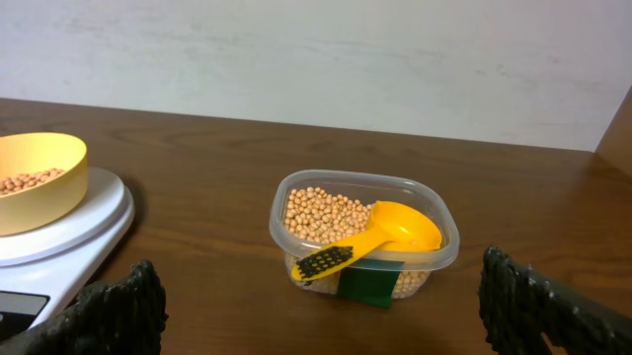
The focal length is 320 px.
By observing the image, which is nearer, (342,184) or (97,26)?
(342,184)

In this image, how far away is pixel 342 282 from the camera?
0.274 metres

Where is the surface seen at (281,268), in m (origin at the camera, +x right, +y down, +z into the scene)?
(-0.030, 0.091, 0.314)

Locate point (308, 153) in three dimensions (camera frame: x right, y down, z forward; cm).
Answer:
(-0.7, -3.7, 52.4)

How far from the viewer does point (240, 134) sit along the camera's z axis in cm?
55.8

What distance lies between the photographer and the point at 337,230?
29.5cm

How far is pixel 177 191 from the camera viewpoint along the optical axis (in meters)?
0.402

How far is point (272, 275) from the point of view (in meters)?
0.305

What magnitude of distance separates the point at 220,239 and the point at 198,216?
0.048m

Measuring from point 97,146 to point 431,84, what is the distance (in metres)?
0.562

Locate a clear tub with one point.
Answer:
(322, 242)

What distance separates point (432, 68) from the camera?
0.563 metres

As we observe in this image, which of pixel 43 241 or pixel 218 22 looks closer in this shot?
pixel 43 241

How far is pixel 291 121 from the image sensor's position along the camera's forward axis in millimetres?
618

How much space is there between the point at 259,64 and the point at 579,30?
1.778 ft

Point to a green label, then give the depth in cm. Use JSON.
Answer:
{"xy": [365, 284], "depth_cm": 27.0}

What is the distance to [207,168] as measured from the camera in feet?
1.498

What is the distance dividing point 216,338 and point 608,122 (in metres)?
0.774

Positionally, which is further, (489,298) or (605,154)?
(605,154)
